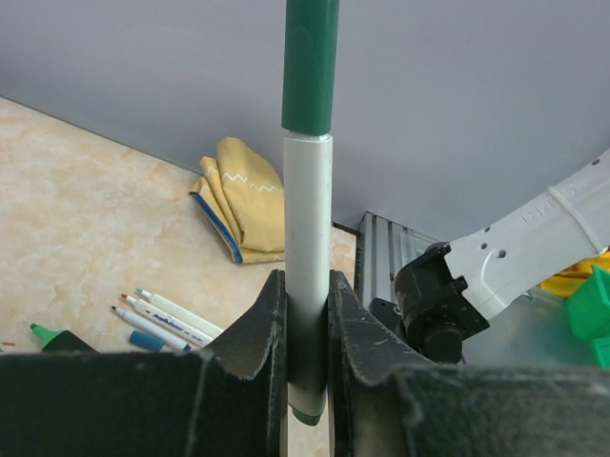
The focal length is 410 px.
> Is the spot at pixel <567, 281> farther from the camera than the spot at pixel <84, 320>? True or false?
true
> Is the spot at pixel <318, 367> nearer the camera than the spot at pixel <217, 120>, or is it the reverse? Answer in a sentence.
For the spot at pixel <318, 367> versus the spot at pixel <217, 120>, closer to the camera is the spot at pixel <318, 367>.
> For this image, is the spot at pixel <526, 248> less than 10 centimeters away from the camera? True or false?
false
